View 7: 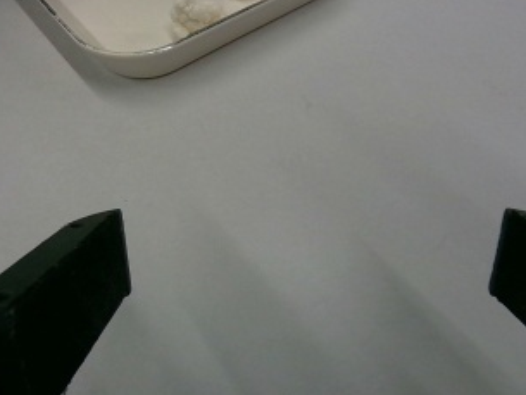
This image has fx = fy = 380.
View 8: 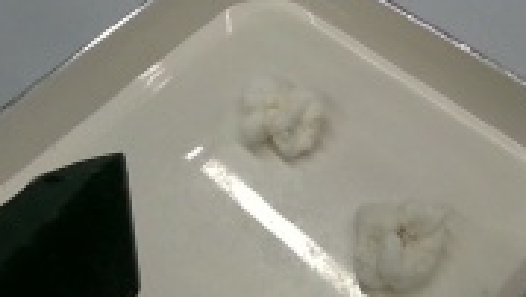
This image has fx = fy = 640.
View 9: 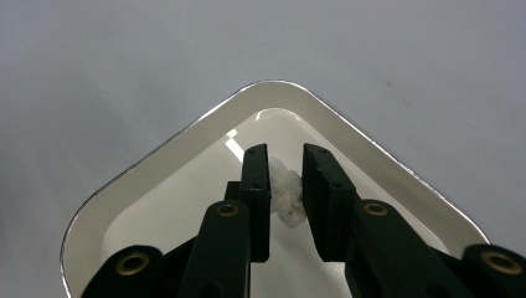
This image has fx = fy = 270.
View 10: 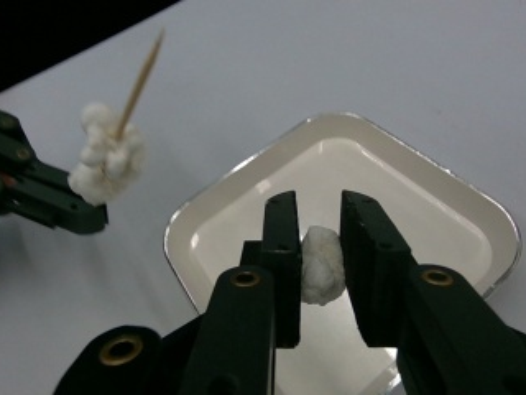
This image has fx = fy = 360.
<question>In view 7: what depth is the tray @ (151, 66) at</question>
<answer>0.158 meters</answer>
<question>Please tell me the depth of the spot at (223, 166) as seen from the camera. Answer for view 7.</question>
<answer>0.145 meters</answer>
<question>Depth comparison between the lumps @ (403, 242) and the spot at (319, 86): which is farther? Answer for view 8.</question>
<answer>The spot at (319, 86)</answer>
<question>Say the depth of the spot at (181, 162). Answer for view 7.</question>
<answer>0.145 meters</answer>
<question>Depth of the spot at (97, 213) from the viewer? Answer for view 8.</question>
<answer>0.087 meters</answer>
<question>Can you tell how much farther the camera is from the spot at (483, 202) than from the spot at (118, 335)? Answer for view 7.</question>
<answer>0.026 meters</answer>
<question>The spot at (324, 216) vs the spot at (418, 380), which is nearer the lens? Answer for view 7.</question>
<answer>The spot at (418, 380)</answer>
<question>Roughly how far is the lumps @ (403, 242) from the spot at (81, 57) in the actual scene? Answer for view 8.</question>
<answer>0.117 meters</answer>
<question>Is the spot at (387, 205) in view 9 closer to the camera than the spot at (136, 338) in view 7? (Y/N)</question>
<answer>Y</answer>
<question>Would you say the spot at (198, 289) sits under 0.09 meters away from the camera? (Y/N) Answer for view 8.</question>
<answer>N</answer>
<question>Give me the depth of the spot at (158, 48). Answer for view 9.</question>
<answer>0.212 meters</answer>
